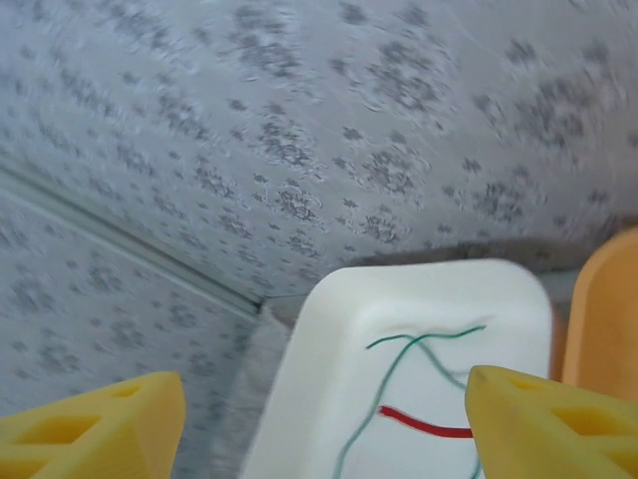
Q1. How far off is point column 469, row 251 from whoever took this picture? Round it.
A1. Around 36 cm.

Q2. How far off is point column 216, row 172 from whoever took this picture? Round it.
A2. Around 37 cm.

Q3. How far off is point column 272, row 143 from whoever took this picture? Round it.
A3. Around 31 cm.

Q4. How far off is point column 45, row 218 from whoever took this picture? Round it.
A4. Around 52 cm.

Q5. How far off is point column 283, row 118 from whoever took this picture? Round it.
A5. Around 28 cm.

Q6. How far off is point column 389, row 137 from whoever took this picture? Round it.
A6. Around 27 cm.

